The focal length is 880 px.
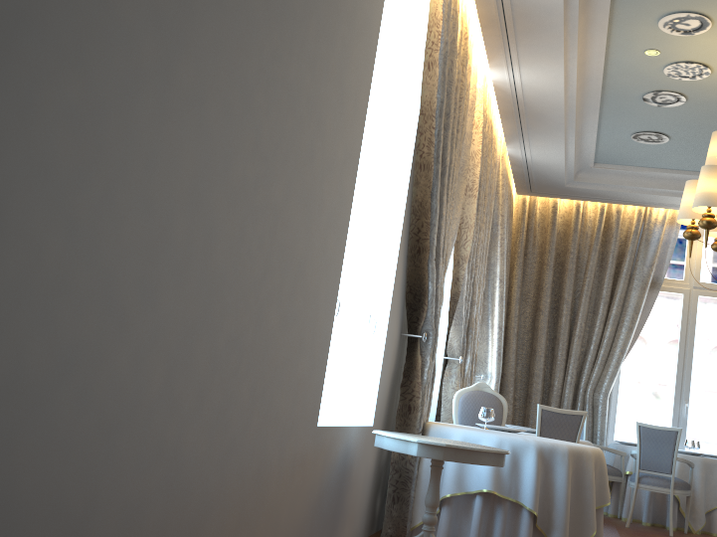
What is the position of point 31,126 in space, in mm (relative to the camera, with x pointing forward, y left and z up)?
(2038, 747, 324)

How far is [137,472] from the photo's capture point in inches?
108

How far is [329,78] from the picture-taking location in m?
4.14

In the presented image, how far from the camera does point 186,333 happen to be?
296cm

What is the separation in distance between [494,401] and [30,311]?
618 centimetres

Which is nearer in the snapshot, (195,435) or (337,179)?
(195,435)

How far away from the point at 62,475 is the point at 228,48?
1.49 metres

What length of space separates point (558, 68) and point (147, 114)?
591cm

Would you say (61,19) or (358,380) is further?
(358,380)

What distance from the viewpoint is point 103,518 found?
8.47ft

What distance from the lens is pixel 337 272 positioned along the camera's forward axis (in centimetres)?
467

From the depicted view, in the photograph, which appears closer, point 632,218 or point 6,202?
point 6,202

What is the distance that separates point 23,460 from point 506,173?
9356 mm

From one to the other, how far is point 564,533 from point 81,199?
4.63 metres

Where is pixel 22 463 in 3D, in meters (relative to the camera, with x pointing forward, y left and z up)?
(2.17, 0.81, -0.47)

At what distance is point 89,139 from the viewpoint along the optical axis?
89.5 inches

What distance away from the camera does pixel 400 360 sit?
660 cm

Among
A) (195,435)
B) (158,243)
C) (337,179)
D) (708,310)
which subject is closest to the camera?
(158,243)

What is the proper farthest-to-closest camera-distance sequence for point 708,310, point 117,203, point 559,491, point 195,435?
point 708,310 > point 559,491 > point 195,435 > point 117,203

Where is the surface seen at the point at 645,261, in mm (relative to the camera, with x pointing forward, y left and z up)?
(11855, -3910, 101)

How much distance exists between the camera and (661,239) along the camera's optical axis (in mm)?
11908

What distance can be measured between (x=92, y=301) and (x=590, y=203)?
10838 mm

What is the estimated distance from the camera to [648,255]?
1186cm
